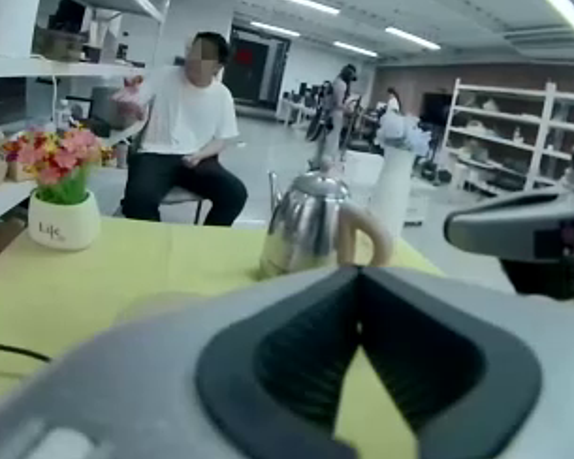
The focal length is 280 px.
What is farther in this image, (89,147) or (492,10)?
(492,10)

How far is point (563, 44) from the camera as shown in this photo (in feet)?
6.970

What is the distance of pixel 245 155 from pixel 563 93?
492.8 centimetres

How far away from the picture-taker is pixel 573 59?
2.318 m

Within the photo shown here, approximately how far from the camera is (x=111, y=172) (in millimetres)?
2138

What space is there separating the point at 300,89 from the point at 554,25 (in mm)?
4319

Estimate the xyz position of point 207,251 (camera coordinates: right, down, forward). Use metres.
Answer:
(-0.149, 0.044, 0.565)

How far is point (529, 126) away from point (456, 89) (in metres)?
1.633

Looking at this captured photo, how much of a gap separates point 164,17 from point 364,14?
12.057 feet

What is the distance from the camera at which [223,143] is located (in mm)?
1647

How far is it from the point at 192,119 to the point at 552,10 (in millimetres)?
4217

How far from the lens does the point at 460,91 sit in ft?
13.953

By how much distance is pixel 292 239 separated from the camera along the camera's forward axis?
44.5 centimetres

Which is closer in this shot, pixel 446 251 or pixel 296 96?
pixel 446 251

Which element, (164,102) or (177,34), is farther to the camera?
(177,34)

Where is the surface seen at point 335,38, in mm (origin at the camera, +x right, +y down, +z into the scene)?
(776, -3336, 4189)

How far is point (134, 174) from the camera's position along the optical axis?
1.297 metres

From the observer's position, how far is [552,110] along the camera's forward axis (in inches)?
103.57

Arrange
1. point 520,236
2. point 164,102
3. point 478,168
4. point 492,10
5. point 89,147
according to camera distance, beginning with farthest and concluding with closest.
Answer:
point 478,168 → point 492,10 → point 164,102 → point 89,147 → point 520,236

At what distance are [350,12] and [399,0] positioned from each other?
0.943m

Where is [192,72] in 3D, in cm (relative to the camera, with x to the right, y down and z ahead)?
(-53.0, -78.1, 133.5)

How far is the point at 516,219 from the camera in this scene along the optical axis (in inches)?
5.88

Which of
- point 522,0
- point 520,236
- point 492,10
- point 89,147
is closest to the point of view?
point 520,236
